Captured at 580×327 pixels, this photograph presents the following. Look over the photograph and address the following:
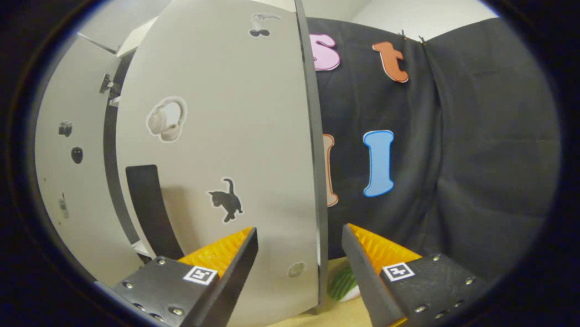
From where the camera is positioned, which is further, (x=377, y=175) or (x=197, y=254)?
(x=377, y=175)

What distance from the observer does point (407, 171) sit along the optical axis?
2.303ft

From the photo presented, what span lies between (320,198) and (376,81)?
680 mm

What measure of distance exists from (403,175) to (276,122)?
0.729m

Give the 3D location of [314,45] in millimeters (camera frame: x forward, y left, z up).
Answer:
(596, -98, 573)

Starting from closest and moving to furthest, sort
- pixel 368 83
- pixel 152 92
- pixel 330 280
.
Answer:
pixel 152 92 < pixel 330 280 < pixel 368 83

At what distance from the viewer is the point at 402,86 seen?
2.140 ft

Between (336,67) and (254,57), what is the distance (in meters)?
0.538

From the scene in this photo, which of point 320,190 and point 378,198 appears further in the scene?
point 378,198

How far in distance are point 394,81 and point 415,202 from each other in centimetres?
69.9

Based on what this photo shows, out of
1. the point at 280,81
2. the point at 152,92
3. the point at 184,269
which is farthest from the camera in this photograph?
the point at 280,81

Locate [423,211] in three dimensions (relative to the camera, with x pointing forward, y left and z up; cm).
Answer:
(74.9, -73.9, -32.1)

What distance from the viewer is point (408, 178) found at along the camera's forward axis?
2.322 feet

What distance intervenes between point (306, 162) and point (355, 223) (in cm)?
59.2

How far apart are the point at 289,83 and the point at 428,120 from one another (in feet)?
2.725

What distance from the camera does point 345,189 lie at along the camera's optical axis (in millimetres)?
680

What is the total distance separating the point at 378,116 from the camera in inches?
25.87

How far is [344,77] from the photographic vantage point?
24.53 inches

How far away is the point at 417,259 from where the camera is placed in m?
0.068

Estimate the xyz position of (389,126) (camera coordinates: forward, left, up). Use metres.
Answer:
(0.667, -0.431, 0.180)

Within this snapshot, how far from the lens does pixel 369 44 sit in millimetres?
621

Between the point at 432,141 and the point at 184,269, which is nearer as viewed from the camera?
the point at 184,269

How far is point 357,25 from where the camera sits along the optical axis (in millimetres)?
612
